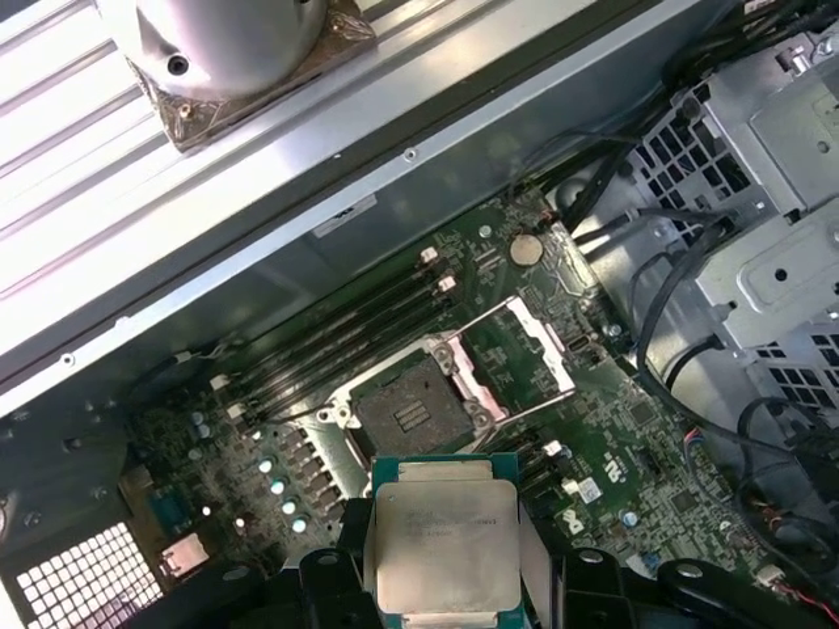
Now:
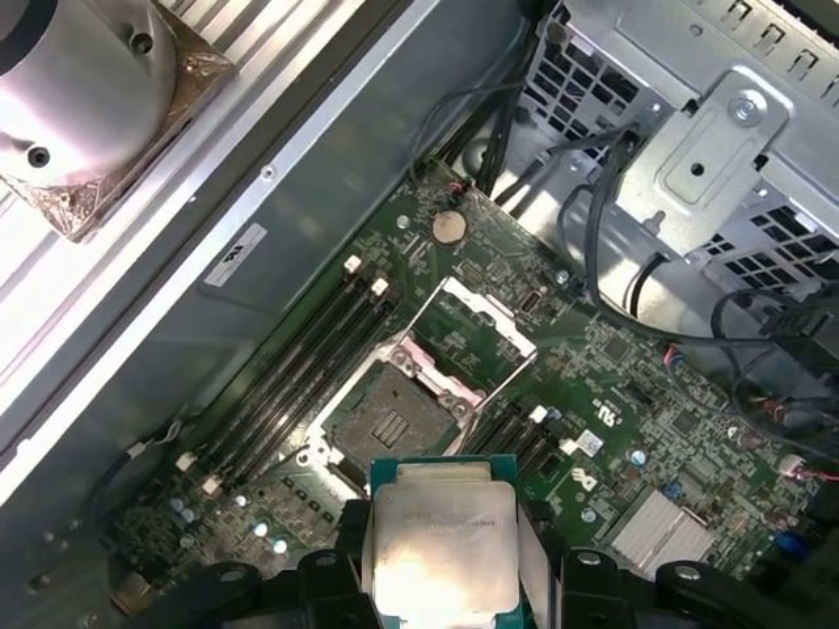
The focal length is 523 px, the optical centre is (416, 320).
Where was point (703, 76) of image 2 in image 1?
[814, 191]
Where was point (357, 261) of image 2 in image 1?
[433, 253]
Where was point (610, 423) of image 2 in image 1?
[613, 479]
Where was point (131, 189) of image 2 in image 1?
[245, 120]
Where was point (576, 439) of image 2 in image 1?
[578, 482]
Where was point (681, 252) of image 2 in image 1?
[740, 344]
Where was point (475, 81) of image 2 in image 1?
[594, 125]
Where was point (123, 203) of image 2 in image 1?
[234, 130]
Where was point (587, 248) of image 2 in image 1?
[651, 312]
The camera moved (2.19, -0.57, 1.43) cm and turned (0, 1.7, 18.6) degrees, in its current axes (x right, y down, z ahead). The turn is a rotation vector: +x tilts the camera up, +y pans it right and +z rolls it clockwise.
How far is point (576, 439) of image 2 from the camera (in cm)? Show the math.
Match in image 1: (578, 482)
Lens distortion: small
Corrected for the turn = (578, 482) rotated by (0, -1.7, -18.6) degrees = (604, 423)
Shift in x = 604 - 576 = 28 px
Pixels from centre = 604 - 416 = 188 px
Depth = (focal length * move right - pixels from centre * move ahead) / shift = (523 * 2.19 - 188 * 1.43) / 28 = (1145.37 - 268.84) / 28 = 876.53 / 28 = 31.3 cm
